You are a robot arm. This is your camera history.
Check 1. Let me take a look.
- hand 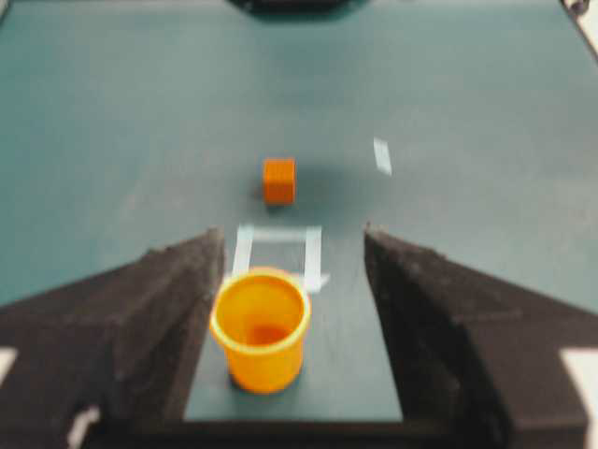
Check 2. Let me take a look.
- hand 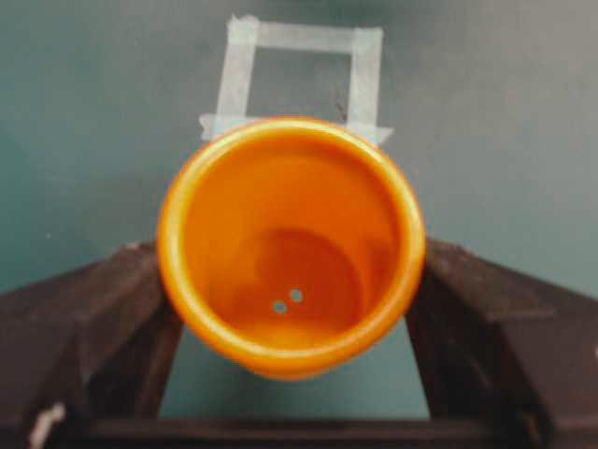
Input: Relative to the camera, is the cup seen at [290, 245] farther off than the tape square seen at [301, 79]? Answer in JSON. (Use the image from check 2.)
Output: {"answer": false}
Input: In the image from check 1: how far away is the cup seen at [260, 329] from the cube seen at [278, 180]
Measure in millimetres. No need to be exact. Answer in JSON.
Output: {"answer_mm": 145}
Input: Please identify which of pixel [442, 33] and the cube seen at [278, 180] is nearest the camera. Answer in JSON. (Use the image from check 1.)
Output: {"answer": "cube seen at [278, 180]"}
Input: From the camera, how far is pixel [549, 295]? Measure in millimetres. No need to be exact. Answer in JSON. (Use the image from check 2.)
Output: {"answer_mm": 94}
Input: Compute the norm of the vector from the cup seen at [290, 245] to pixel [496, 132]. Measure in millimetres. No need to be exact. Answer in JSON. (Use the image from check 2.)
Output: {"answer_mm": 103}
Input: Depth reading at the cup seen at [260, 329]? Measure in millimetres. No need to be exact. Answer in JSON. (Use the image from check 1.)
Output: {"answer_mm": 386}
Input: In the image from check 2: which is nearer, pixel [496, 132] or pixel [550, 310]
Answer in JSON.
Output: {"answer": "pixel [550, 310]"}
